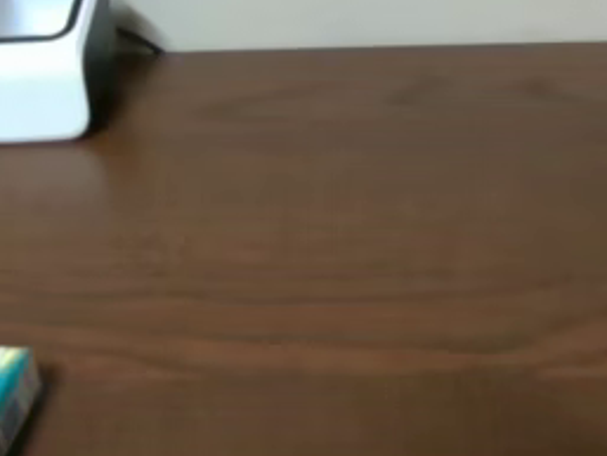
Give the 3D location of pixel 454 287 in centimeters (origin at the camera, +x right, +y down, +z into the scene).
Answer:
(7.2, 2.8, 36.0)

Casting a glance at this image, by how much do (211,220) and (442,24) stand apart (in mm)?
264

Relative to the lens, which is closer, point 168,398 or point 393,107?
point 168,398

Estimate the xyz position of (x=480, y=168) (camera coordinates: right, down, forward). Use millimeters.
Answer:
(104, -34, 439)

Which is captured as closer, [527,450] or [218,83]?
[527,450]

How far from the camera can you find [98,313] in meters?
0.370

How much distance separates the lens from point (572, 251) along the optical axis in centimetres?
37.2

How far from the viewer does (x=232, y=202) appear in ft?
1.429

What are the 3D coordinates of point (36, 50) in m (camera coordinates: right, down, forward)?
(-0.163, -0.109, 0.476)

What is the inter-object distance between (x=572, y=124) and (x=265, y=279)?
22.8 cm

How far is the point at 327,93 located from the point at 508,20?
0.155 metres

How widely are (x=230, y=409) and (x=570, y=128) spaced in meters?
0.282

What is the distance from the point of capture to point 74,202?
45.1cm

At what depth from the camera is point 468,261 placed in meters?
0.375

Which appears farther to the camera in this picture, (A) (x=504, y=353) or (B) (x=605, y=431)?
(A) (x=504, y=353)

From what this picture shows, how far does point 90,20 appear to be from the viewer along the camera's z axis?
501 mm

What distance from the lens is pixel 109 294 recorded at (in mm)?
381

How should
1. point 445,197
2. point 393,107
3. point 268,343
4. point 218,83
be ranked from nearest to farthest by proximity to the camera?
point 268,343, point 445,197, point 393,107, point 218,83

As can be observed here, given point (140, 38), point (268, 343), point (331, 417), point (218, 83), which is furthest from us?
point (140, 38)

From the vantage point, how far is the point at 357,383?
1.048ft

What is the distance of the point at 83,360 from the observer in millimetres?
347

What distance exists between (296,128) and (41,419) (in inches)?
9.72

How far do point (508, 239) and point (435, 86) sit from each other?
0.180 m
